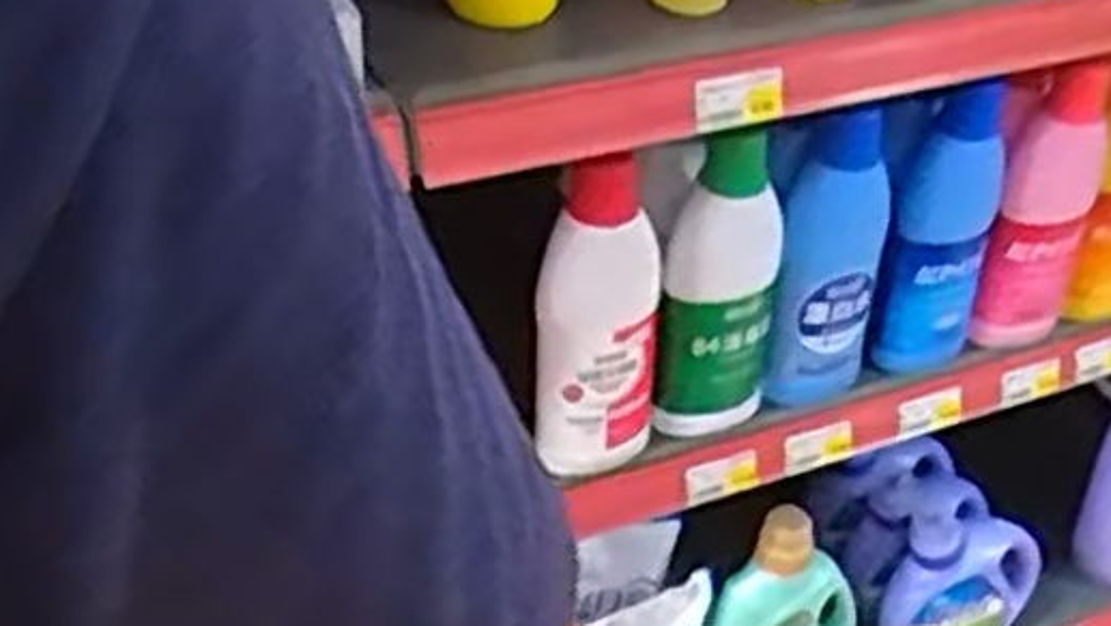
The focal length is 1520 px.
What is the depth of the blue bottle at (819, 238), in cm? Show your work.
Endpoints: (846, 111), (817, 403)
Real span ≈ 21.9 cm
Apparent span = √((846 - 817)² + (403 - 111)²) = 293 px
Distance = focal length · real span / apparent span = 1520 · 21.9 / 293 = 113.6 cm
